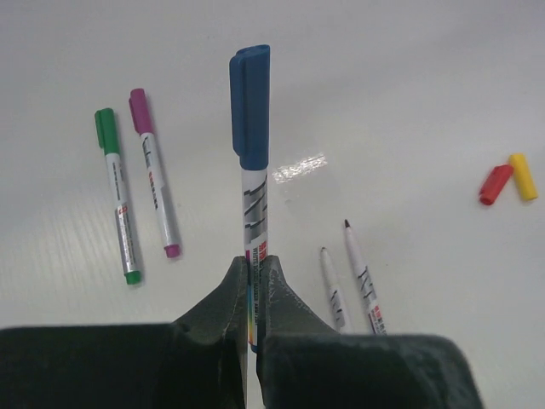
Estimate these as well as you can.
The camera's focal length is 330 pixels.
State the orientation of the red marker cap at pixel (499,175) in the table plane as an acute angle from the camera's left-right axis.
Approx. 48°.
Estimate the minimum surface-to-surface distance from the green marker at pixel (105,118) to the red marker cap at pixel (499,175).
Approx. 27.8 cm.
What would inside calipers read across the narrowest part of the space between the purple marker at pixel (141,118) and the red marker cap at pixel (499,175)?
Approx. 25.0 cm.
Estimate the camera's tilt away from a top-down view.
Approx. 19°.
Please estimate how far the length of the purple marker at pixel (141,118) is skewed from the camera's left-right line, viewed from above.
Approx. 72°.
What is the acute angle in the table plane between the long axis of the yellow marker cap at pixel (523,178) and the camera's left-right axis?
Approx. 83°.
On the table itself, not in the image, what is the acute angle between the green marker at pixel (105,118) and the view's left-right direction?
Approx. 74°.
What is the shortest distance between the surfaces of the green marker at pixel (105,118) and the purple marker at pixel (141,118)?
Approx. 1.3 cm.
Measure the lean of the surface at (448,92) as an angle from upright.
Approx. 90°.
